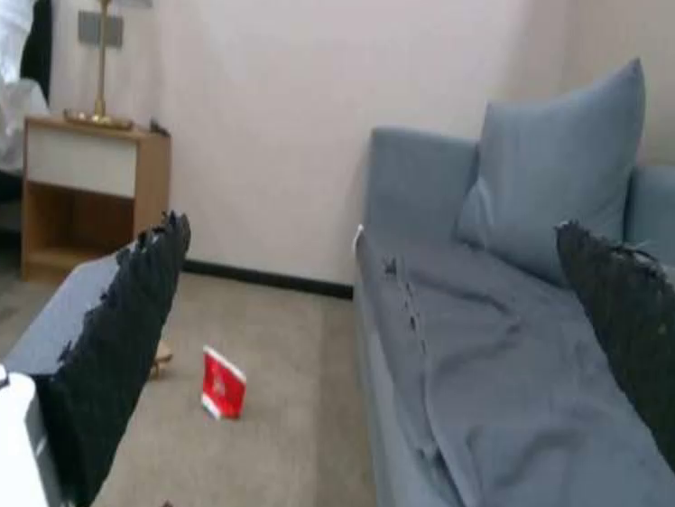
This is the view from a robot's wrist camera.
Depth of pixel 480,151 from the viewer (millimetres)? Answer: approx. 1679 millimetres
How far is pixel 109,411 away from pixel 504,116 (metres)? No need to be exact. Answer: approx. 1.66 metres
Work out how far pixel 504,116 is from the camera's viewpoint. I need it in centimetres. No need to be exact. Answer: approx. 156 centimetres
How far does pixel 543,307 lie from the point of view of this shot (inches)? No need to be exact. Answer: approx. 39 inches
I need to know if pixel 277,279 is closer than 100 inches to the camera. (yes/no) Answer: yes
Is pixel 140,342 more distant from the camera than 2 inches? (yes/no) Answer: yes
